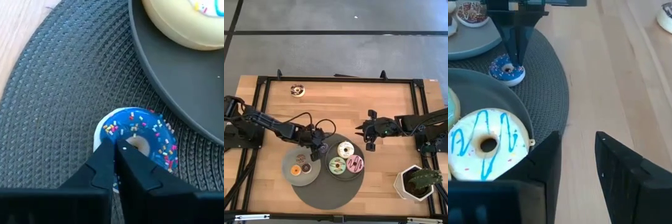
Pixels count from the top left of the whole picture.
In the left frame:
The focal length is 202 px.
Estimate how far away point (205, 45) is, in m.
0.122
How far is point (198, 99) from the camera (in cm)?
13.2
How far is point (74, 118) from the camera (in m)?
0.124
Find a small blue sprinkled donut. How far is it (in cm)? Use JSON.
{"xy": [138, 138], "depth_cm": 11.1}
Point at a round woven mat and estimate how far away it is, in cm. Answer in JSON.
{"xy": [50, 106], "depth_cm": 12.4}
